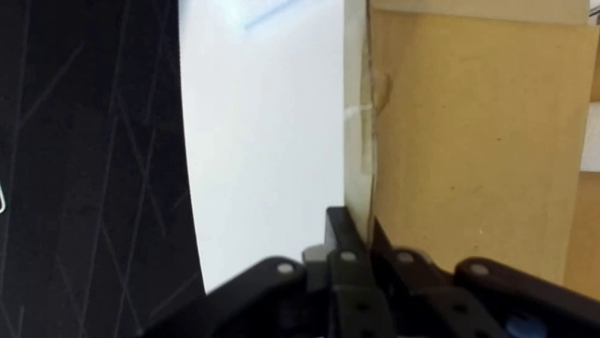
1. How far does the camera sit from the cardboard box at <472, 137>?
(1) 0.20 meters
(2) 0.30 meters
(1)
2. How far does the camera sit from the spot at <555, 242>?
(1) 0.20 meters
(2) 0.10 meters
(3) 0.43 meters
(1)
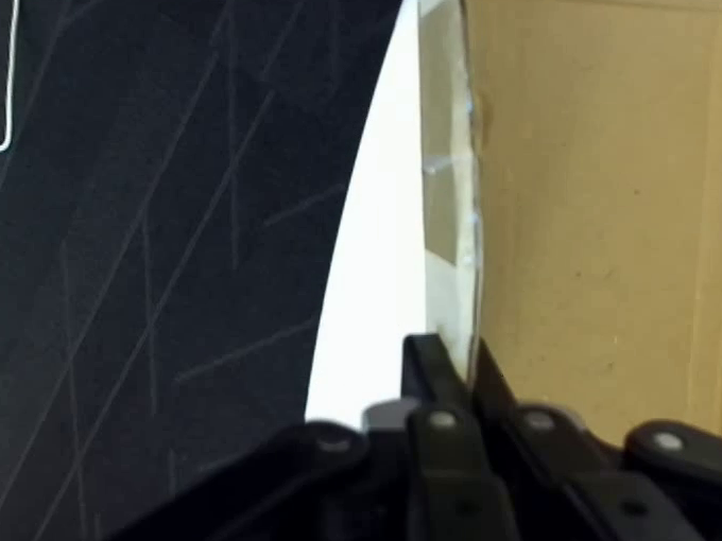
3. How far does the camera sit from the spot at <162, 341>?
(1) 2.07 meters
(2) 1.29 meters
(2)
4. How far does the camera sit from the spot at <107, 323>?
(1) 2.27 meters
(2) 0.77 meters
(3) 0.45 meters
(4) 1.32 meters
(4)
